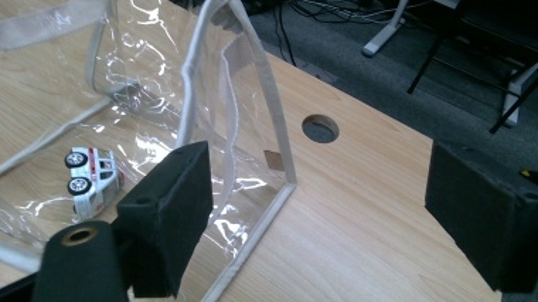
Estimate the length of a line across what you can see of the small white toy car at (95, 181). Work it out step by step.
Actual size: about 5.8 cm
Edges: (92, 148), (99, 212)
Size in pixels = sqrt((99 - 92)^2 + (212 - 148)^2) = 64 px
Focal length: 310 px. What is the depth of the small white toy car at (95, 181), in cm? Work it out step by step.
Depth = focal length * actual size / size in pixels = 310 * 5.8 / 64 = 28.1 cm
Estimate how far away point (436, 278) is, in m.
0.304
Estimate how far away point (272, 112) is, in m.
0.257
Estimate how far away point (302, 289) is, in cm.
27.6
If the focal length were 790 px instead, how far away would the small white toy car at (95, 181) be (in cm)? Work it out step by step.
Depth = focal length * actual size / size in pixels = 790 * 5.8 / 64 = 71.6 cm
